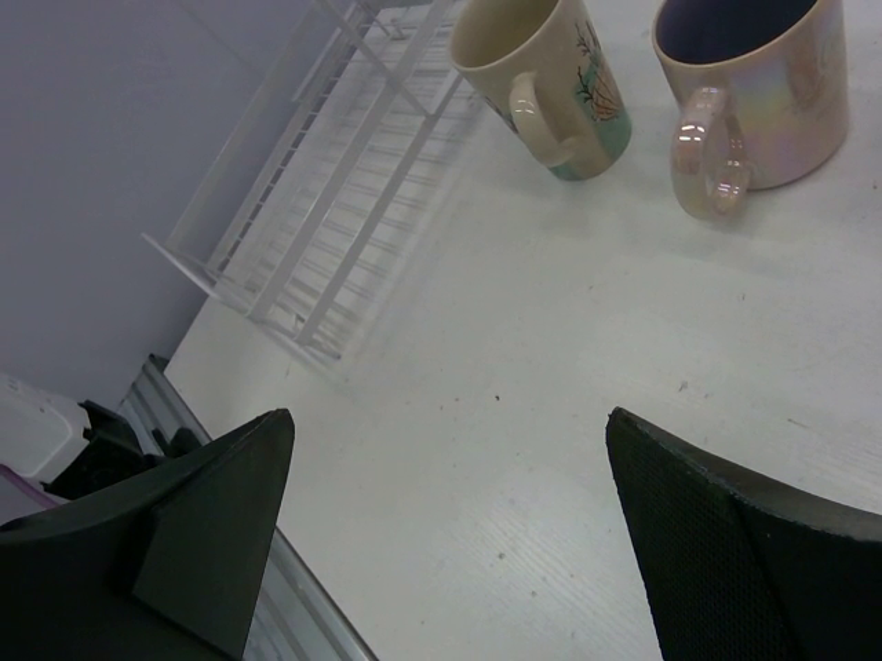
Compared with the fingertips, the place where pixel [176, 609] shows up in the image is lower.
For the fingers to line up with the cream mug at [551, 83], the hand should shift 2.6 inches to the right.
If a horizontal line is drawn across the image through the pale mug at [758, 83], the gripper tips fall below it.
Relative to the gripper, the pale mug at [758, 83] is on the right.
